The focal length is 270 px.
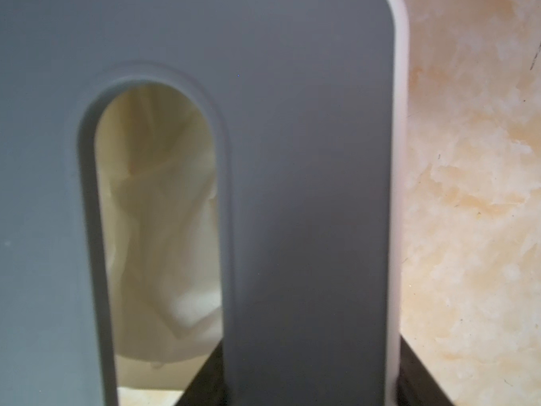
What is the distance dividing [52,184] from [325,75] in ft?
0.219

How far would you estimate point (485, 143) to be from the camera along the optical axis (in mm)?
159

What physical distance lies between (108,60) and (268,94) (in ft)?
0.121

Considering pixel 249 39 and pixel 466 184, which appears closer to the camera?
pixel 249 39

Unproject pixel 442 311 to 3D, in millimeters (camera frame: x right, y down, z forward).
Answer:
(140, 82, 202)

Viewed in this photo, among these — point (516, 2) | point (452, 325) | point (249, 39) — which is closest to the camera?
point (249, 39)

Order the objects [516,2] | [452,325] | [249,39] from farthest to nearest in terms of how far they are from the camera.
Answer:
[452,325]
[516,2]
[249,39]

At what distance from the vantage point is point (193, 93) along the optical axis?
63 millimetres

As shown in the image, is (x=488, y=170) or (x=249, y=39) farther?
(x=488, y=170)

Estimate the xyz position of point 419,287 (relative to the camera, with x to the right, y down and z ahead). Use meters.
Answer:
(0.116, 0.061, 0.196)

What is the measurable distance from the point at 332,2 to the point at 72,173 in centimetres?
6.9

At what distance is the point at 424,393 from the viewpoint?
6.0cm

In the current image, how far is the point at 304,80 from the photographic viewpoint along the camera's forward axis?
0.195 feet

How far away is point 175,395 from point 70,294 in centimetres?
20.6

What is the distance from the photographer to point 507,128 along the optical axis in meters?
0.156

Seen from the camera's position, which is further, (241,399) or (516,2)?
(516,2)

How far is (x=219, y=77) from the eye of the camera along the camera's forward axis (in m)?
0.062

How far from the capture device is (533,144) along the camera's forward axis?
157 millimetres

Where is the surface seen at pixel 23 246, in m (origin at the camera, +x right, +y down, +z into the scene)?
(-0.057, 0.009, 0.072)

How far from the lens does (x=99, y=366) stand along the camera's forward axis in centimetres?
7.6

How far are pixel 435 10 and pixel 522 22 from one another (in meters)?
0.055

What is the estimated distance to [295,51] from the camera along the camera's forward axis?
59mm

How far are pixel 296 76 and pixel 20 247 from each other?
0.245ft
